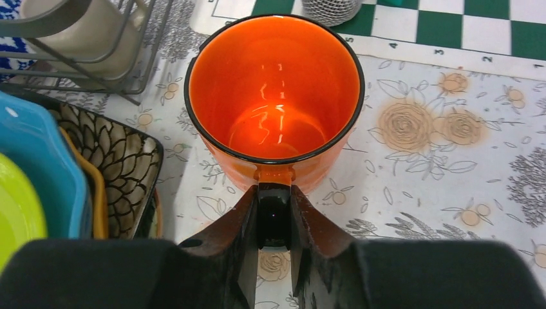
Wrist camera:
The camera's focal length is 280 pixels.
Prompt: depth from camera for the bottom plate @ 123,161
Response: roughly 19.5 cm

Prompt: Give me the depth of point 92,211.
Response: roughly 15.0 cm

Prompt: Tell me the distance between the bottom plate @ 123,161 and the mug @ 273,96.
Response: roughly 11.6 cm

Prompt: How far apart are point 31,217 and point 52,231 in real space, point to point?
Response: roughly 1.2 cm

